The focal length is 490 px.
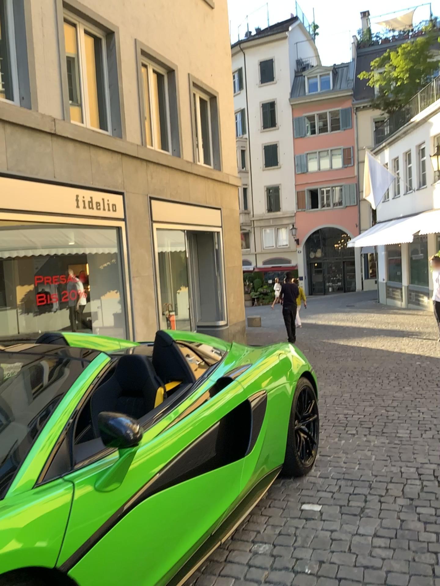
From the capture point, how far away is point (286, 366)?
3.25m

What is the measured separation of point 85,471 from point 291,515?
1.66 metres

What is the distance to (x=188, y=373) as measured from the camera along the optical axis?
2.69m

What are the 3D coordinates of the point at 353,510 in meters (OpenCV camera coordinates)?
(0.78, 1.30, 2.83)

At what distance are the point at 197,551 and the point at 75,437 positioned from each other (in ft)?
2.90

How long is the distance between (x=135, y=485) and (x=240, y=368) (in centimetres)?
126

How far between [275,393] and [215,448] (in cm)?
72

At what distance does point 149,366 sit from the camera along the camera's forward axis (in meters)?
2.82

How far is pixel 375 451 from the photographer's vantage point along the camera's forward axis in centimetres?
381

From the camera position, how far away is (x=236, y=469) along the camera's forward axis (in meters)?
2.51

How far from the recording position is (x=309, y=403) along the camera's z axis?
3750 mm

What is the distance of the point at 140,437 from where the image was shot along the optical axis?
1.97m

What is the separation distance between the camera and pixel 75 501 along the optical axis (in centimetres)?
153

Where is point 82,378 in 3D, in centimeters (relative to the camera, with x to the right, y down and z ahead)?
(-55, 37, 198)

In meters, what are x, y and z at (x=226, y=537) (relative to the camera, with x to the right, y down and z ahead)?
(0.04, 1.33, 2.59)

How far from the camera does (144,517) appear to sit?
1.81m
